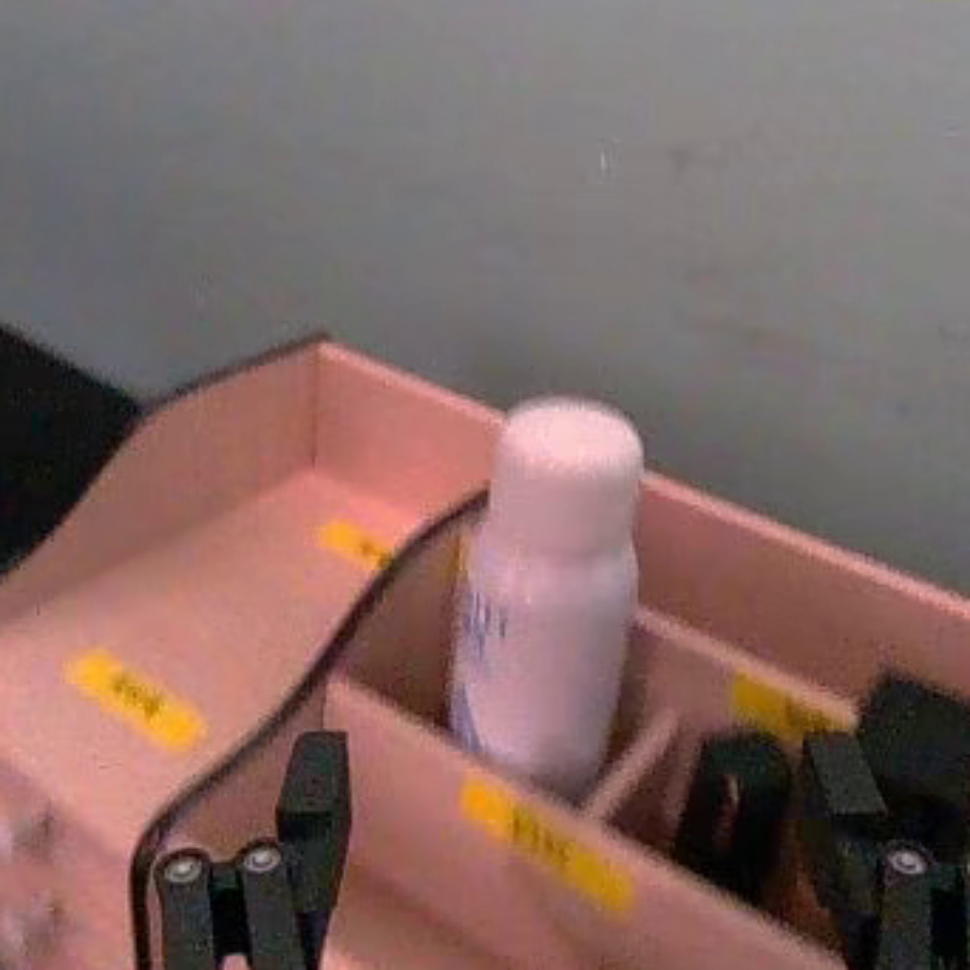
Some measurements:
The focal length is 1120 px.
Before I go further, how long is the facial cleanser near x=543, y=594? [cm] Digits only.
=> 9.8
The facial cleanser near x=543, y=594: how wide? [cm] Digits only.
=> 4.3
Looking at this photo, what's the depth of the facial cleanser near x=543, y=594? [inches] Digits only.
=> 10.5
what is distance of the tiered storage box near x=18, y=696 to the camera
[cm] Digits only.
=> 31.8
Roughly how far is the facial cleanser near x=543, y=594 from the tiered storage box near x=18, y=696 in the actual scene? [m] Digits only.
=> 0.162
